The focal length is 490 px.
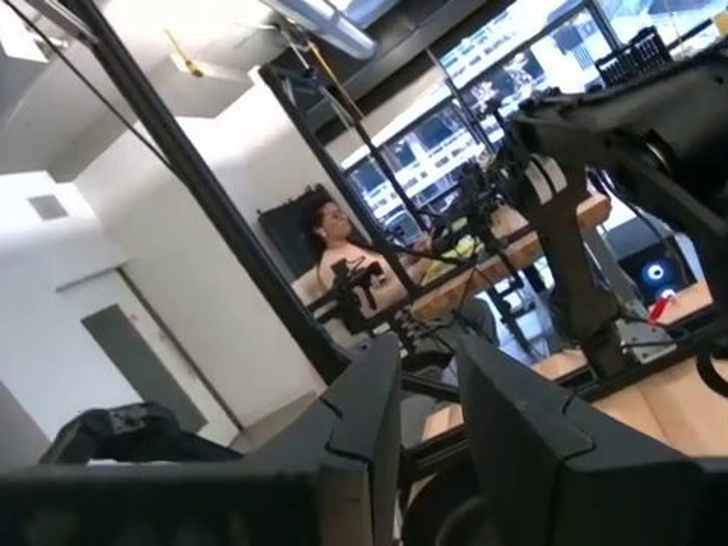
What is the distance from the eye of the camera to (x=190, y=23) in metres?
3.427

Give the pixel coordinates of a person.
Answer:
(340,249)

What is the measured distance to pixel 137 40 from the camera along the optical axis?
3216mm

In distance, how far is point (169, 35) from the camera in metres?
3.369

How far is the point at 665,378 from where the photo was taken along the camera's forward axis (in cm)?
62.2

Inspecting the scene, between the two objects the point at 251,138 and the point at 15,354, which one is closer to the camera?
the point at 15,354

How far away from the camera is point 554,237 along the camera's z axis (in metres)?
0.523

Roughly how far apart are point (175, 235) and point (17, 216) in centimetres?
118.6

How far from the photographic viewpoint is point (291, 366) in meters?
4.415

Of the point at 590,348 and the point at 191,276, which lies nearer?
the point at 590,348

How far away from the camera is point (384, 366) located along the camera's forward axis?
0.284ft

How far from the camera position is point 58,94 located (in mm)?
3514

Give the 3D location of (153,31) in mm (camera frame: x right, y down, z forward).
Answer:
(-1360, -1574, 3251)

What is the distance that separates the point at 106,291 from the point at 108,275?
6.91 inches

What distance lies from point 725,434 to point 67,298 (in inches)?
180.79

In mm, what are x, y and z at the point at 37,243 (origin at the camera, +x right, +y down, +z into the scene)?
(-2646, -241, 4125)

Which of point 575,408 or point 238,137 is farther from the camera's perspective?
point 238,137

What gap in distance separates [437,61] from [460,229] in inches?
124.65
